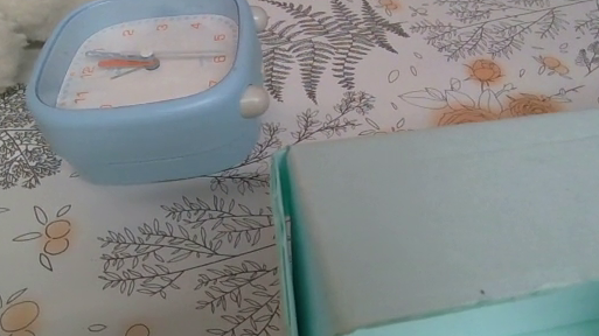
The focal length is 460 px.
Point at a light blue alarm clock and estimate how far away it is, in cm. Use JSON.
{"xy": [146, 92], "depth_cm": 18.5}
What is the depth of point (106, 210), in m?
0.190
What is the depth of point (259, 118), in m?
0.187
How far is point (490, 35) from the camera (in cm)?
28.3
